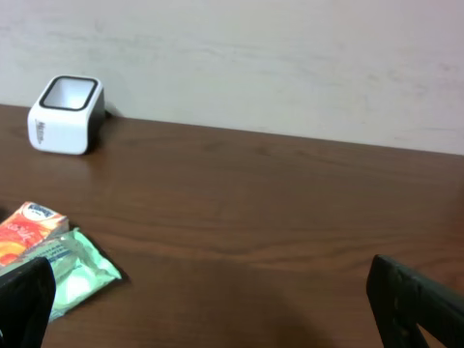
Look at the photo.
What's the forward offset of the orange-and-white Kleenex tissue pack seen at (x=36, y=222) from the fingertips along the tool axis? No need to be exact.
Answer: Around 0.18 meters
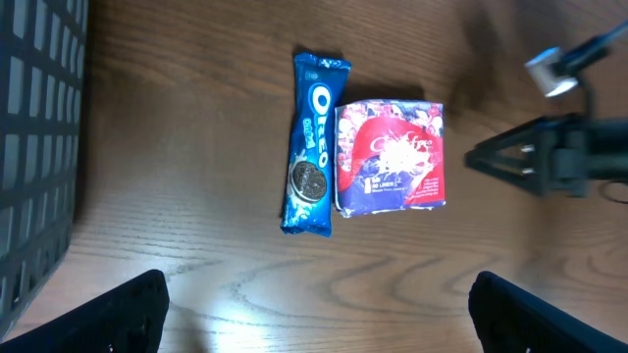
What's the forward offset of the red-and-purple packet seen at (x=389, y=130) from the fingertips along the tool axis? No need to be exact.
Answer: Around 0.25 meters
